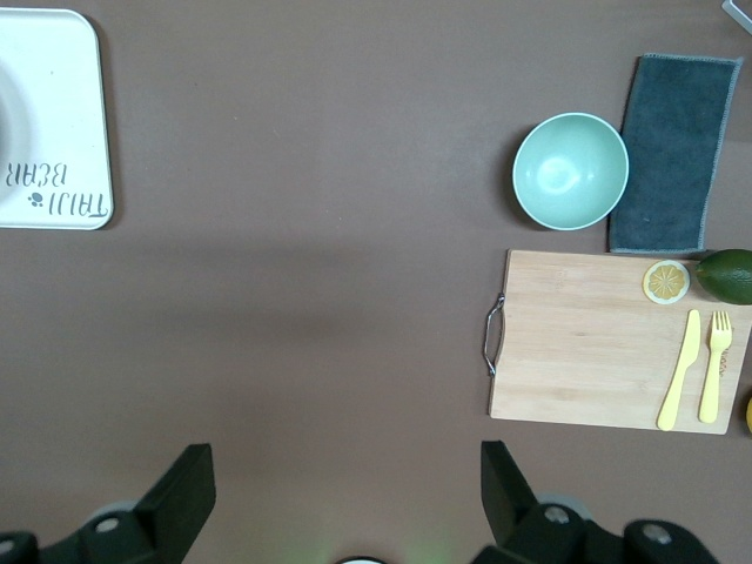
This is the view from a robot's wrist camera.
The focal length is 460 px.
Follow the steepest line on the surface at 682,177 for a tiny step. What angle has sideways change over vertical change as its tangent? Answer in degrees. 88°
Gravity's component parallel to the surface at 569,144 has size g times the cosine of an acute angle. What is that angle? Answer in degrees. 67°
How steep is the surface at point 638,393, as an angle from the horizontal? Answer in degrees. 1°
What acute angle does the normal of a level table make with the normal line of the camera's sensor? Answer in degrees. 12°
